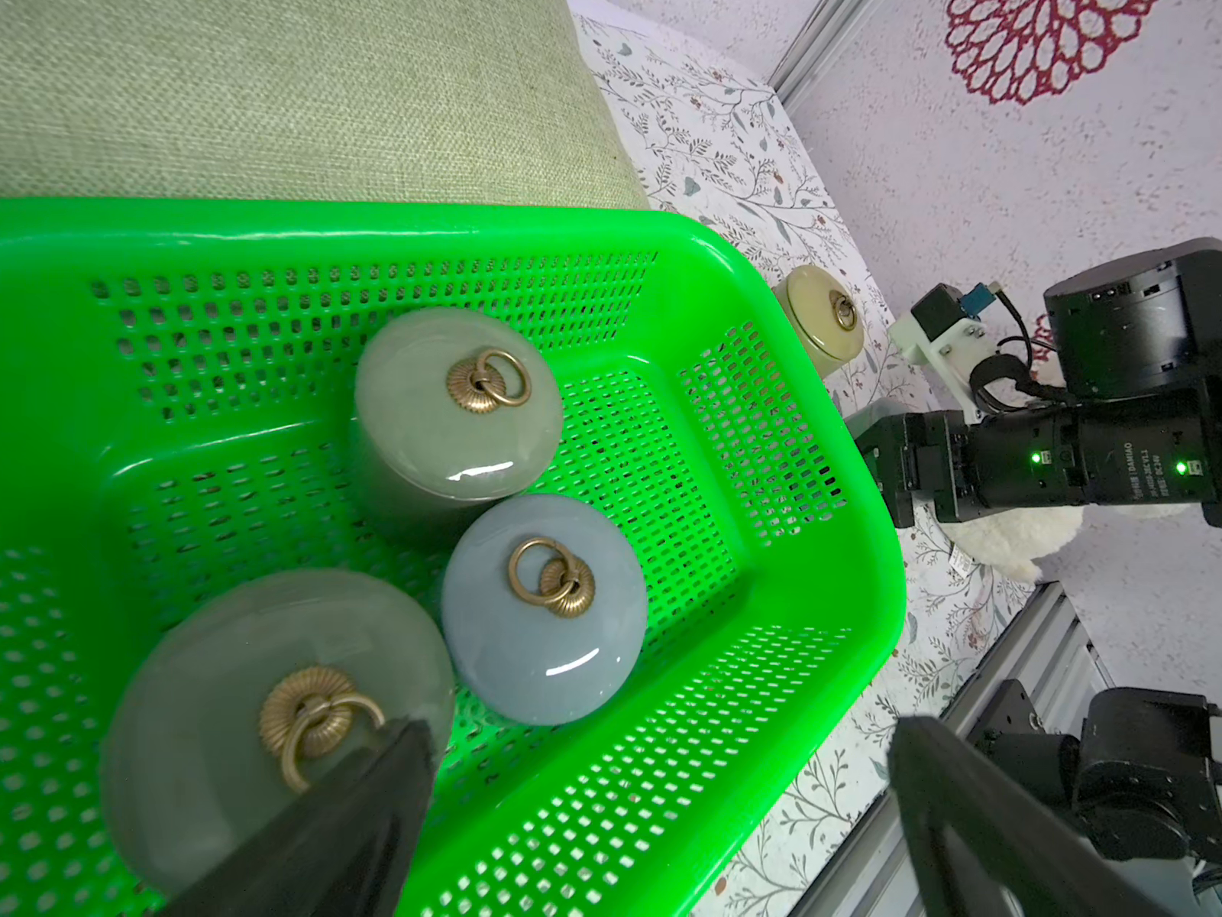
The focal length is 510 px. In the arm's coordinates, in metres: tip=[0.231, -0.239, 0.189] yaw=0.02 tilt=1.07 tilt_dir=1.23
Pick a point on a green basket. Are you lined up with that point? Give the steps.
Green basket: pixel (850, 554)
Going straight down, the gripper lands at: (452, 746)
Offset right in the picture ≈ 0.196 m
Offset up in the picture ≈ 0.097 m
Picture right, in the arm's axes = (cos(yaw), sin(yaw)) = (cos(0.02), sin(0.02)) = (1.000, 0.020)
Picture up, in the arm's axes = (-sin(yaw), cos(yaw)) = (-0.020, 1.000)
Move = offset right * picture right + offset up * picture up = 0.196 * (1.000, 0.020) + 0.097 * (-0.020, 1.000) = (0.194, 0.101) m
New position = tip + move = (0.231, -0.239) + (0.194, 0.101) = (0.425, -0.138) m
Length of the move = sqrt(0.194^2 + 0.101^2) = 0.219 m
Lined up (within 0.02 m)? 0.219 >= 0.02, so no
